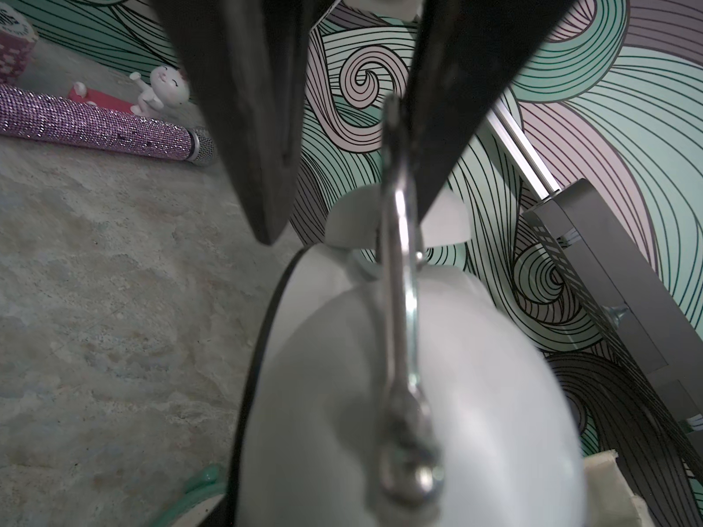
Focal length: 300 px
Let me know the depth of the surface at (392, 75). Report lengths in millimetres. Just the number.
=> 505
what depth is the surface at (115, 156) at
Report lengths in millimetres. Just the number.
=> 347
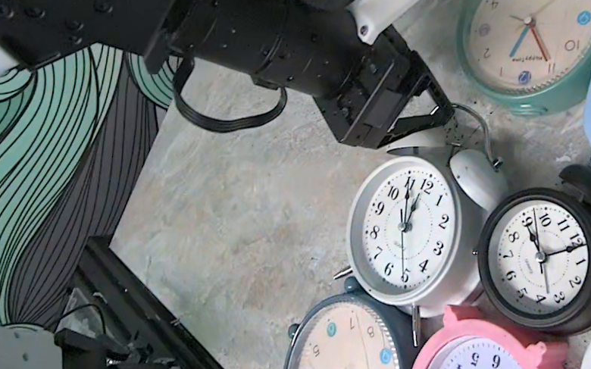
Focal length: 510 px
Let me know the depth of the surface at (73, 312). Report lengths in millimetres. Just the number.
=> 797
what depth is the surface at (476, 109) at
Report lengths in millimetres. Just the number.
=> 400
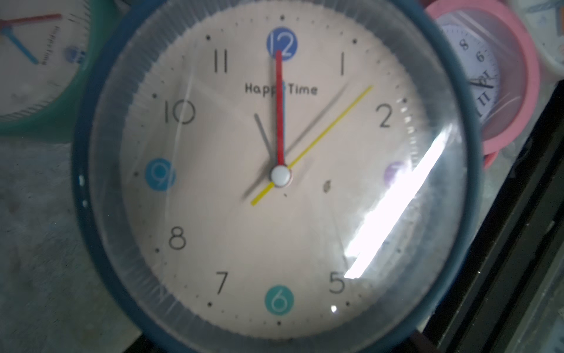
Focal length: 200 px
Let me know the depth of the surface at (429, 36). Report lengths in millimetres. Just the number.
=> 68
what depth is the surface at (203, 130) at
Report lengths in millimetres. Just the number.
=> 69
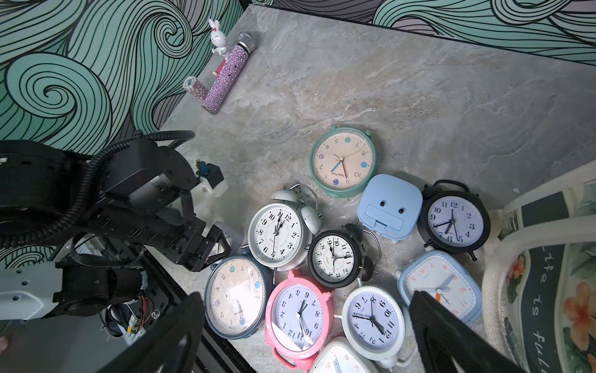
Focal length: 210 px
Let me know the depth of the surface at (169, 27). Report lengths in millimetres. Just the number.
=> 573
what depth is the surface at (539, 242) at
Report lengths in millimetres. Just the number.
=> 177
